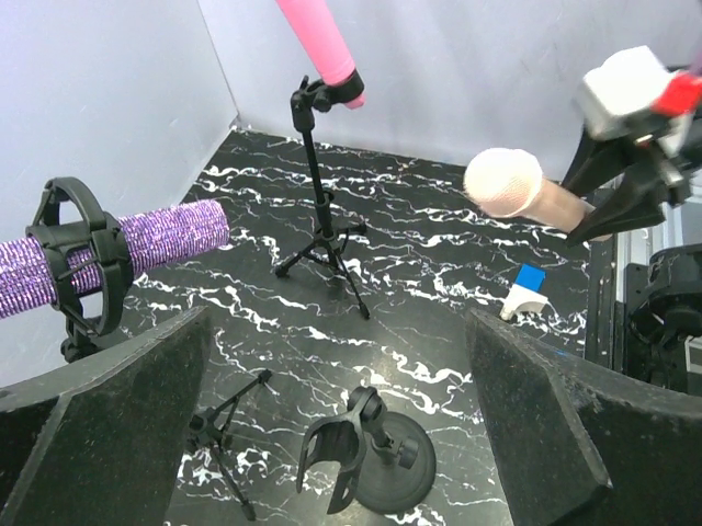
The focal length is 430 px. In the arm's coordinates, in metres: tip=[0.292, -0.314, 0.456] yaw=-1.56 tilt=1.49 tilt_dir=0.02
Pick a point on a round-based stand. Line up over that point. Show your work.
Round-based stand: pixel (391, 488)
Where the gripper would land: (362, 424)
Gap right in the image ≈ 0.015 m
Gap up in the image ≈ 0.007 m (measured parallel to the ground, though from here the point appears below the landing spot)
Image right, in the arm's axes = (cos(yaw), sin(yaw)) = (cos(-1.56), sin(-1.56)) = (0.011, -1.000)
Image up, in the arm's axes = (-sin(yaw), cos(yaw)) = (1.000, 0.011)
Move = gap right · image right + gap up · image up = 0.015 · (0.011, -1.000) + 0.007 · (1.000, 0.011) = (0.007, -0.015) m
Target = tip + move = (0.292, -0.314) + (0.007, -0.015) = (0.299, -0.329) m
Length of the move = √(0.007² + (-0.015)²) = 0.017 m
Lined up before moving (within 0.02 m)? 0.017 < 0.02, so yes
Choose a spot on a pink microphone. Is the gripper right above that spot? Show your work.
Pink microphone: pixel (310, 19)
Where the gripper would land: (362, 424)
Gap right in the image ≈ -0.030 m
Gap up in the image ≈ 0.296 m
Image right, in the arm's axes = (cos(yaw), sin(yaw)) = (cos(-1.56), sin(-1.56)) = (0.011, -1.000)
Image up, in the arm's axes = (-sin(yaw), cos(yaw)) = (1.000, 0.011)
Move = gap right · image right + gap up · image up = -0.030 · (0.011, -1.000) + 0.296 · (1.000, 0.011) = (0.296, 0.033) m
Target = tip + move = (0.292, -0.314) + (0.296, 0.033) = (0.588, -0.281) m
Length of the move = √(0.296² + 0.033²) = 0.298 m
Lined up (within 0.02 m)? 0.298 ≥ 0.02, so no
